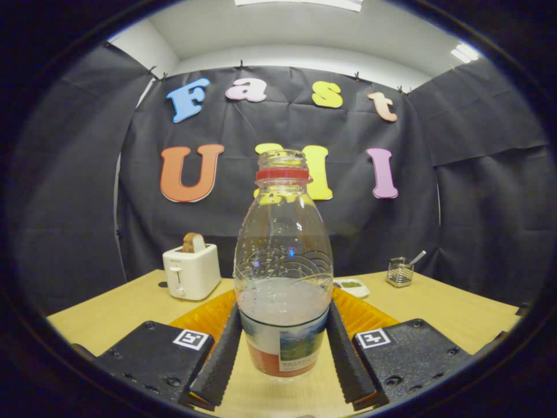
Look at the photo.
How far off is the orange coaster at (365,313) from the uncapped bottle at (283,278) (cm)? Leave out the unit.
5.7

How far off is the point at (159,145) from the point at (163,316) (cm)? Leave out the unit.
88.0

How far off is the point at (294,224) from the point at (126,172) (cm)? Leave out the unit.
103.5

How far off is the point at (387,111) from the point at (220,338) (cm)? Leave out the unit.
136.8

